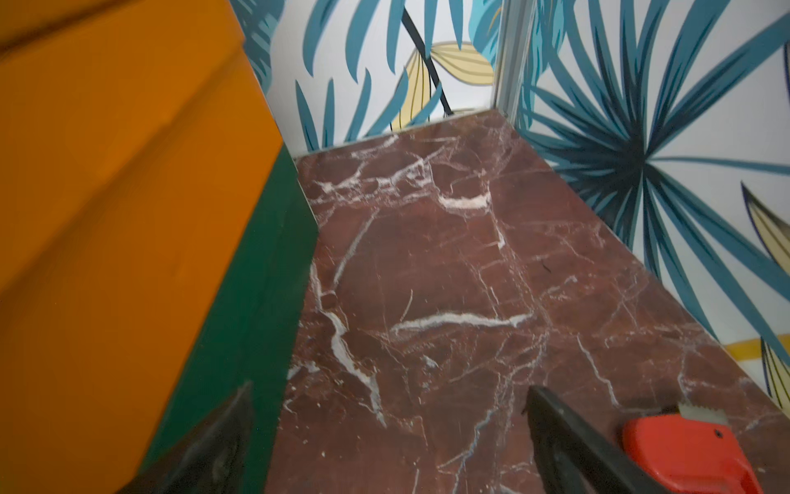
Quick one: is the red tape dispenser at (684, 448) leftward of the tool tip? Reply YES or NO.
NO

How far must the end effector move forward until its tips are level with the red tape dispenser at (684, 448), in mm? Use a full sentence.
The remaining forward travel before the fingers are even with the red tape dispenser at (684, 448) is 39 millimetres.

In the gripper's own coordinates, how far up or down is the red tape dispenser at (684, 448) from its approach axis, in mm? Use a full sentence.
The up/down offset of the red tape dispenser at (684, 448) from the tool axis, in the gripper frame, is 94 millimetres down.

